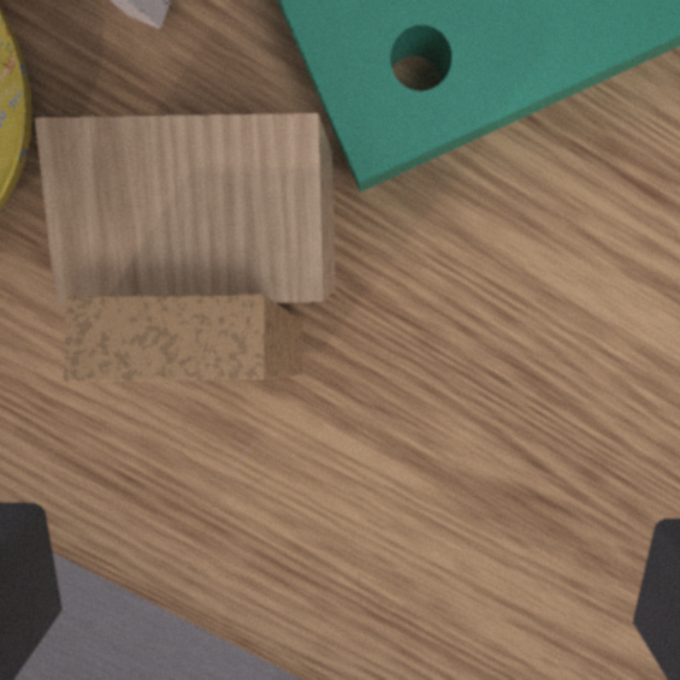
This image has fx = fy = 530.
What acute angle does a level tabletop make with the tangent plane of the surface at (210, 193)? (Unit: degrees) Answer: 0°
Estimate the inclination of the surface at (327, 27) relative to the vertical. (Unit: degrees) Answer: 90°
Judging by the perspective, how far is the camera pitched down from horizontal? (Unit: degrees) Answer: 80°
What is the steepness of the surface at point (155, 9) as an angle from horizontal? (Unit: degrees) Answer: 78°
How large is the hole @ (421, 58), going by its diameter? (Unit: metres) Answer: 0.024m
